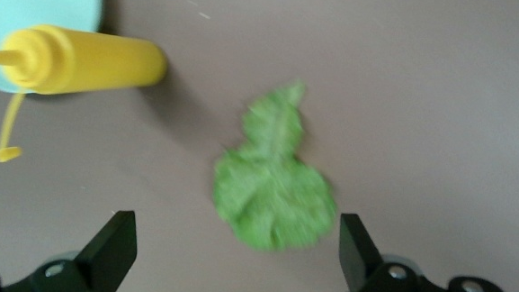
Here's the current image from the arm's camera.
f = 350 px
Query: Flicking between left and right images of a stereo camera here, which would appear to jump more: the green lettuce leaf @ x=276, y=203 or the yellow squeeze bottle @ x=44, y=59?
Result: the yellow squeeze bottle
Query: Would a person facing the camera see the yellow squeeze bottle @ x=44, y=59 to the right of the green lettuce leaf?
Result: yes
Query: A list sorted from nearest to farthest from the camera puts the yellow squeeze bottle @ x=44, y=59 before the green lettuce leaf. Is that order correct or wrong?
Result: correct
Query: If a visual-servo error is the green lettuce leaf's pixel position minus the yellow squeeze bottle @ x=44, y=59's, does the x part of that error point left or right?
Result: right
